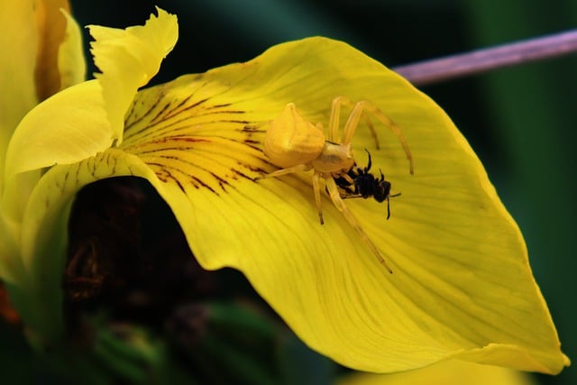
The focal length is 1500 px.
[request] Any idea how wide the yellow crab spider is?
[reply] about 1.3 cm
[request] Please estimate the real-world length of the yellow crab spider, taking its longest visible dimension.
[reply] about 1.9 cm
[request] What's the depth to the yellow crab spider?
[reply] about 14.8 cm
